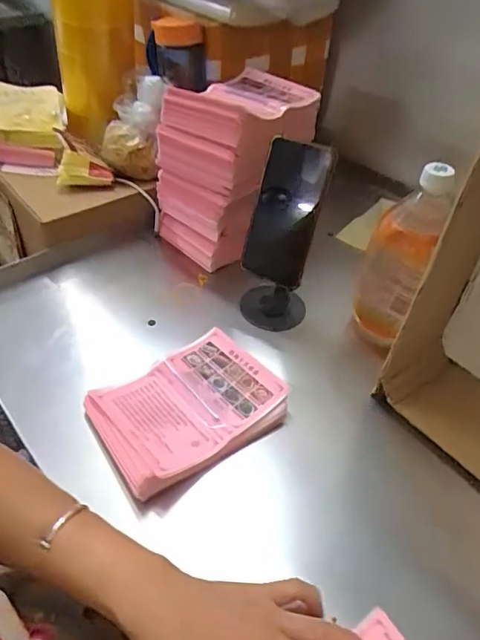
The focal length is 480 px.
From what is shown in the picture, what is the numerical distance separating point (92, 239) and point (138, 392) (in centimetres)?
28.8

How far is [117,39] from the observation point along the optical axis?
0.77 meters

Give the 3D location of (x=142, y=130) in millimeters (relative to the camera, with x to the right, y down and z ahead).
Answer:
(-139, -270, 680)

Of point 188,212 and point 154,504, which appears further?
point 188,212

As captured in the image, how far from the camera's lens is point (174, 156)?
0.60 m

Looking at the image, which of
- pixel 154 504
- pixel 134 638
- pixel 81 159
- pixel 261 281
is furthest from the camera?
pixel 81 159

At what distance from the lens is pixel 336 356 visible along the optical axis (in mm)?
564

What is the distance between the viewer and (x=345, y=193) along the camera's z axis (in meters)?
0.90

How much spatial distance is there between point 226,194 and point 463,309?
30.0cm

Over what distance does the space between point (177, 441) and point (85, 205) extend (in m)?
0.38

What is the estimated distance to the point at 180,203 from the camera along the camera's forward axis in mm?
658

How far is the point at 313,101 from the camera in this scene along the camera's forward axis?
2.056 feet

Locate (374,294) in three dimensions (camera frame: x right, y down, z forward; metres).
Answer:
(0.155, -0.029, 0.550)

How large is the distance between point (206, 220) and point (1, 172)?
1.038 ft

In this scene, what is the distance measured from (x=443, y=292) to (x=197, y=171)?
1.053 ft

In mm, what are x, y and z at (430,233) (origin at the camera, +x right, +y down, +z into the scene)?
(192, -87, 481)

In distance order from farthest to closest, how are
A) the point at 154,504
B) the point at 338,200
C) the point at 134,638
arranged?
the point at 338,200 > the point at 154,504 > the point at 134,638

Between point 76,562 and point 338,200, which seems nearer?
point 76,562

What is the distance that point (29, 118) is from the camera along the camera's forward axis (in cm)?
75.5

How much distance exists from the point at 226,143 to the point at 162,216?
0.19m

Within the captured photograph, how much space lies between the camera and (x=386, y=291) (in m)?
0.54

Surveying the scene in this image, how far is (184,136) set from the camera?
0.58 m
